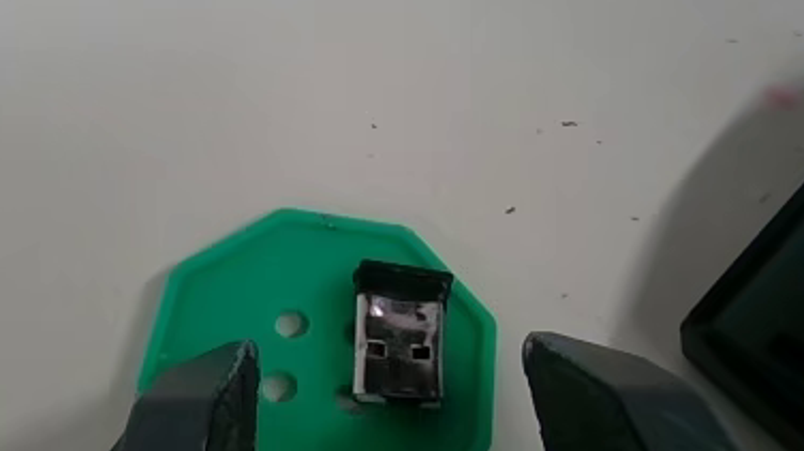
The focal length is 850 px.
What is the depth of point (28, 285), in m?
0.122
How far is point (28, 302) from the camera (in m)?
0.120
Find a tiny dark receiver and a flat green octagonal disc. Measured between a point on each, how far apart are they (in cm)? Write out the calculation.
Tiny dark receiver: at (400, 336), depth ~ 11.4 cm
Flat green octagonal disc: at (328, 392), depth ~ 11.3 cm
Gap across the image ~ 1.2 cm
Depth gap = 11.4 - 11.3 = 0.1 cm
Total distance = sqrt(gap across the image**2 + depth gap**2) = sqrt(1.2**2 + 0.1**2) = 1.2 cm
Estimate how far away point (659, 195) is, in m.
0.137
